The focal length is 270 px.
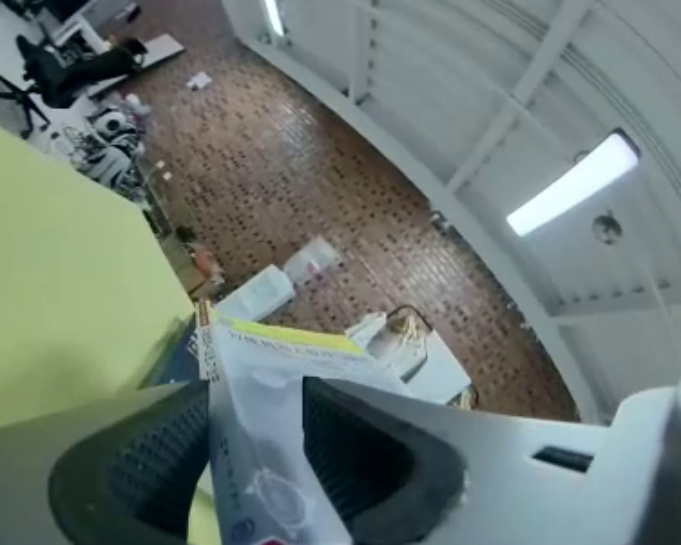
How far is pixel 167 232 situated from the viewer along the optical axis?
236.3 cm

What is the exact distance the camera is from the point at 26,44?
2.040 ft

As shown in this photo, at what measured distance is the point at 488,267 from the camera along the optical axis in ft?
9.36

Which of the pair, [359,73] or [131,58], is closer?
[131,58]

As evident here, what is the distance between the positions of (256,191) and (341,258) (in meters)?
1.17

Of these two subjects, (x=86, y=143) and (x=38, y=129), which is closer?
(x=38, y=129)

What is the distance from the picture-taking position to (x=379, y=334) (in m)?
2.37

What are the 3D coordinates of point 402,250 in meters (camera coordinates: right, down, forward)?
(0.621, -0.210, 2.820)

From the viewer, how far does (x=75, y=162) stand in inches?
58.03

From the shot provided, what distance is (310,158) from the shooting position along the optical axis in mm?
2927

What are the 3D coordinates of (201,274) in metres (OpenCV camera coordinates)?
(-1.129, 0.028, 2.072)

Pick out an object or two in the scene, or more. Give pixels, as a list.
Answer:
- cover (272, 462)

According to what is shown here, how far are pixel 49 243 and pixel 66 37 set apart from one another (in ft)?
14.28

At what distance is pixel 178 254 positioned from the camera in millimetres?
2051

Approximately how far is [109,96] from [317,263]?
413.5cm

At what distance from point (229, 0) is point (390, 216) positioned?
3710 mm

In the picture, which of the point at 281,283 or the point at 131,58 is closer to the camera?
the point at 131,58

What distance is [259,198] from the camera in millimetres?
2793
